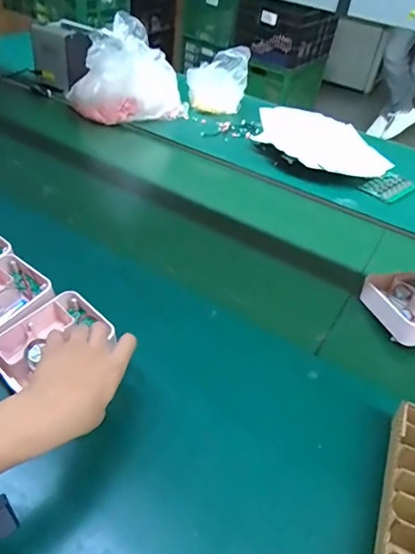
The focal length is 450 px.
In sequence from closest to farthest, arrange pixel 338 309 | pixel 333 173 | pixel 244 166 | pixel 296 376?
1. pixel 296 376
2. pixel 338 309
3. pixel 333 173
4. pixel 244 166

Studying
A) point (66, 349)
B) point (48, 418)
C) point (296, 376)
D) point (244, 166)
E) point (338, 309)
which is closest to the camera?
point (48, 418)

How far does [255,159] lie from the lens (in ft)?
3.540

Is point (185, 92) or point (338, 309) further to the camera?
point (185, 92)

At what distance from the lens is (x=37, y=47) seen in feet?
3.826

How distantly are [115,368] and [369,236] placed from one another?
0.617 m

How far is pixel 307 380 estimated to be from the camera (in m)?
0.589

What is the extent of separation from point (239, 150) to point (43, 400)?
34.25 inches

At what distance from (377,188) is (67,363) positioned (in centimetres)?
79.6

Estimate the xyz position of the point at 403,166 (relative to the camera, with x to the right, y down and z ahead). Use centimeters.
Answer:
(46.8, -26.5, 106.8)

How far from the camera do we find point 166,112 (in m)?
1.139

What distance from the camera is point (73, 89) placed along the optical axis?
3.832 ft

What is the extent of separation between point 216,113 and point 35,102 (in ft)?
1.547

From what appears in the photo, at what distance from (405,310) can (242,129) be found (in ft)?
2.195

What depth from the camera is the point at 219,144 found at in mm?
1120

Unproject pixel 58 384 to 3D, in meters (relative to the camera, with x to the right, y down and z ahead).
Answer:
(-0.132, 0.095, 0.394)

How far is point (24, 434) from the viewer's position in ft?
1.215

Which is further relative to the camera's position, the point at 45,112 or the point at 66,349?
the point at 45,112

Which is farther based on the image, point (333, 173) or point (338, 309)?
point (333, 173)

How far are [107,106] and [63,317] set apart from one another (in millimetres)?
714

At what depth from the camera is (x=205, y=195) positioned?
3.721 ft

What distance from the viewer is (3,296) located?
579mm

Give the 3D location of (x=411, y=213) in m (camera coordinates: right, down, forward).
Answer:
(0.424, -0.133, 0.929)
